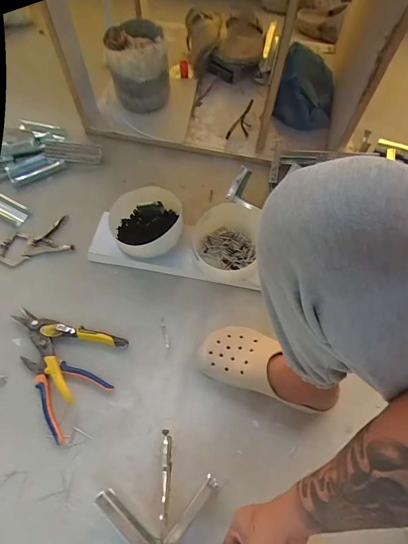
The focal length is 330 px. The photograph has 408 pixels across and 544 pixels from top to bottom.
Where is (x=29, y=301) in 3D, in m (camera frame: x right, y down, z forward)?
(-0.357, 0.060, 0.675)

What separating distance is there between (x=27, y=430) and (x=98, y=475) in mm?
153

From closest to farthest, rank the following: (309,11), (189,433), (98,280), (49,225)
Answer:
(189,433) < (98,280) < (49,225) < (309,11)

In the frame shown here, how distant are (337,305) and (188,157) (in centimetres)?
76.7

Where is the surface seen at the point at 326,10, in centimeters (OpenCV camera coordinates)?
(42.9, -91.3, 115.1)

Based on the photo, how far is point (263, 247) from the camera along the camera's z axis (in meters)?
0.277

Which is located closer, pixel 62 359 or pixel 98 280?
pixel 62 359

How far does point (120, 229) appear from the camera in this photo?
0.722 meters

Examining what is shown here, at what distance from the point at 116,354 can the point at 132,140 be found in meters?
0.589

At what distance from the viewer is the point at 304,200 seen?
227 millimetres

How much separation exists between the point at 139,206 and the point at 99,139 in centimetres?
34.0

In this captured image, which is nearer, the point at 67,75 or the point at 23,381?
the point at 23,381

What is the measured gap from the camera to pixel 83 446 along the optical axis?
0.579m

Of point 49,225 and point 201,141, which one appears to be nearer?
point 49,225

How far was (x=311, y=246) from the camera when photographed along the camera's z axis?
8.80 inches

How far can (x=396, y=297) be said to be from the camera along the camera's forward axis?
223 mm

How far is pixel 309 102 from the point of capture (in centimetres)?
85.5

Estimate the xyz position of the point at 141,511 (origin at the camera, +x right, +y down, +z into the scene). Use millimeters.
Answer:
(-100, 386, 531)

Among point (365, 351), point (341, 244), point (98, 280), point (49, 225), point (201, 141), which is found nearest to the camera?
point (341, 244)

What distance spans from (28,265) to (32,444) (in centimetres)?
35.4

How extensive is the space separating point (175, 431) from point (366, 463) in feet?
1.255

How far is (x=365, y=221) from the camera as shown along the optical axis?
0.677 feet

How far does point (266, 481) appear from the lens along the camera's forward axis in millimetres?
563
